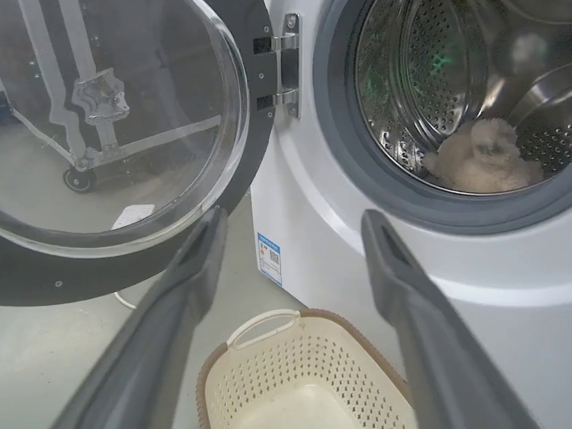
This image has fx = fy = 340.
Input: Say the depth of pixel (x=87, y=274).
(1) 18.2 cm
(2) 38.4 cm
(3) 8.6 cm
(4) 81.2 cm
Output: 2
Input: What depth does the camera see pixel (x=301, y=165) at?
(1) 32.2 cm
(2) 54.7 cm
Output: 2
Input: Is pixel (x=200, y=138) nearer to the point the photo was taken from than pixel (x=283, y=136)?
(1) No
(2) Yes
Output: 2
